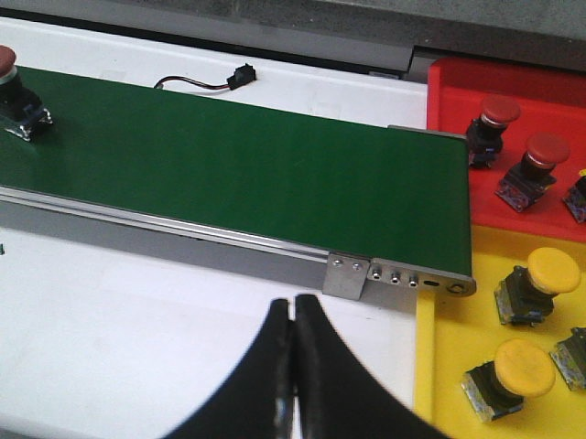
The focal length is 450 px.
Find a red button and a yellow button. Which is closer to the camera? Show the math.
Red button: at (501, 109), depth ≈ 44.4 cm
Yellow button: at (554, 273), depth ≈ 33.8 cm
Compare the depths: 33.8 < 44.4
Closer to the camera: yellow button
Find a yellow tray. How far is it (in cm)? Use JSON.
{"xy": [461, 331], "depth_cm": 38.9}
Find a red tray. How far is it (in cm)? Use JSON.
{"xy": [550, 96], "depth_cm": 56.0}
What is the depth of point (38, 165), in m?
0.396
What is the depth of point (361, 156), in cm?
41.3
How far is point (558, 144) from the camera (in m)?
0.415
